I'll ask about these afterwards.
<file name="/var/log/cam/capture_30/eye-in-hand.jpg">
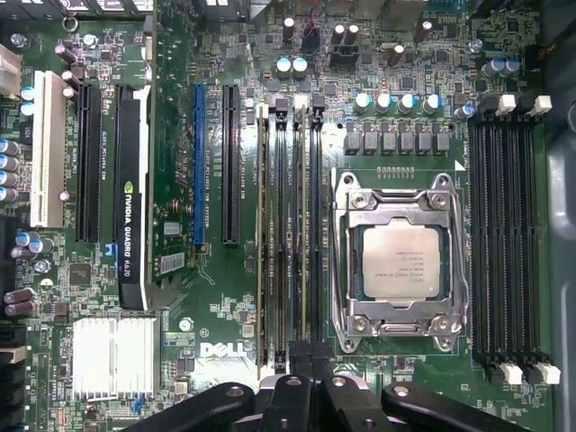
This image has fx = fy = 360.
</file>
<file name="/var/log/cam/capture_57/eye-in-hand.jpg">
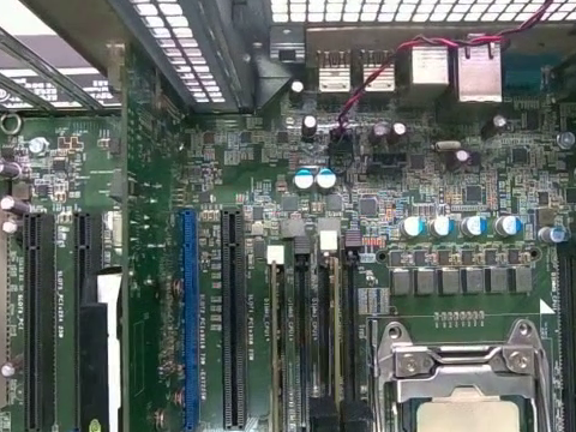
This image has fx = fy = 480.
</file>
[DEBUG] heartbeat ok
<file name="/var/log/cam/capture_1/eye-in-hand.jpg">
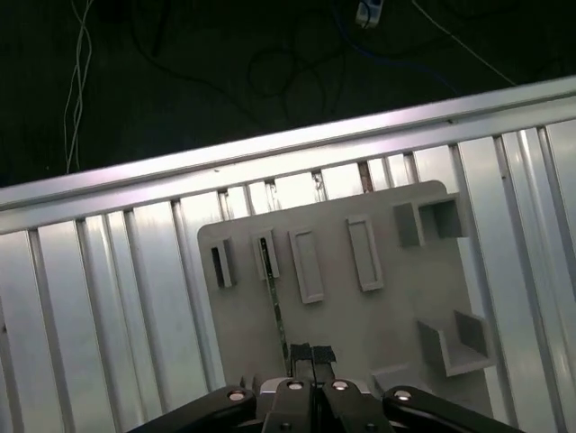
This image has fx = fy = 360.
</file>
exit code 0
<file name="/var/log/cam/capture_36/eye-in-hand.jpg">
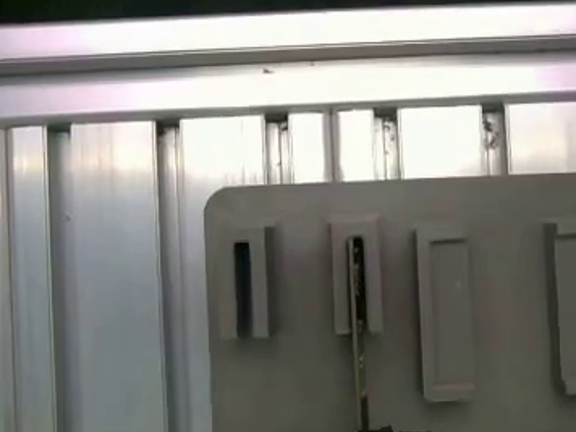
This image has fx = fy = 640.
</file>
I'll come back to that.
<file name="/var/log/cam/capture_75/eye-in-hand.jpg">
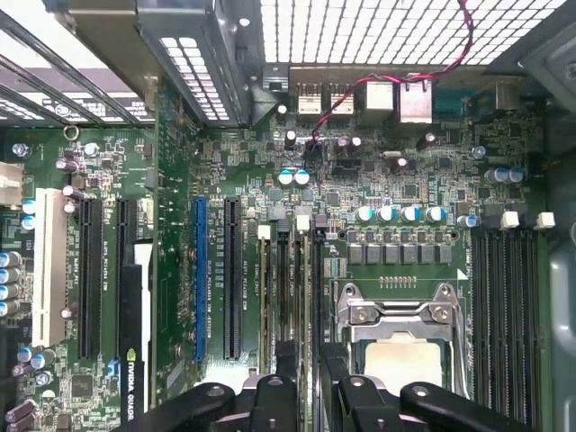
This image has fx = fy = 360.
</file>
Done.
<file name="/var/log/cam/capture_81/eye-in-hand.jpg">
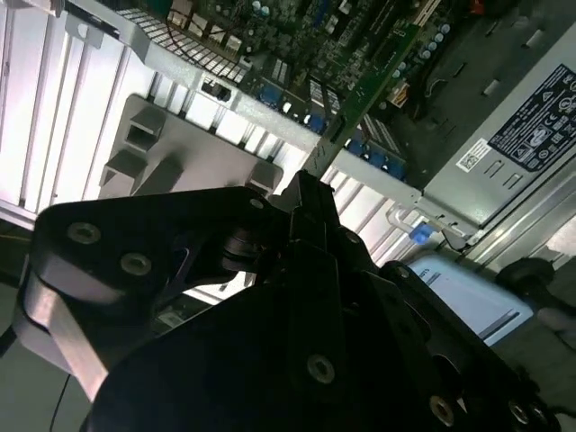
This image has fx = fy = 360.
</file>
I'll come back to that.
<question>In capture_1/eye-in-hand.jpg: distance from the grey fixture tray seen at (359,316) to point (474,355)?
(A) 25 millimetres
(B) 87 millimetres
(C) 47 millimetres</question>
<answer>(B) 87 millimetres</answer>
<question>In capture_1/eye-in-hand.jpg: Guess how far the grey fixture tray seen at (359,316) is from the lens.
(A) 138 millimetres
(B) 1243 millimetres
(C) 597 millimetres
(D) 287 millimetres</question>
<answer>(D) 287 millimetres</answer>
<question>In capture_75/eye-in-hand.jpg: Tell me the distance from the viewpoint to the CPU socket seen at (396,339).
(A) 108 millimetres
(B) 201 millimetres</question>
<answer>(B) 201 millimetres</answer>
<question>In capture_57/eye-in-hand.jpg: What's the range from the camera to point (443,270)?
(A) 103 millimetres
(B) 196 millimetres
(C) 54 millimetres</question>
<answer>(B) 196 millimetres</answer>
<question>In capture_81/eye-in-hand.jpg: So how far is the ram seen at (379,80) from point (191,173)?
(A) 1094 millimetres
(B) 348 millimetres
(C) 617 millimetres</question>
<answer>(B) 348 millimetres</answer>
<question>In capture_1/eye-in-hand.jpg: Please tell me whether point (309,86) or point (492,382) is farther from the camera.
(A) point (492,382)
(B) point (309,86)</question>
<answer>(B) point (309,86)</answer>
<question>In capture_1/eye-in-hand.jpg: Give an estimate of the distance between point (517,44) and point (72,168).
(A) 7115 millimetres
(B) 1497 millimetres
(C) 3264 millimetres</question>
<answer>(B) 1497 millimetres</answer>
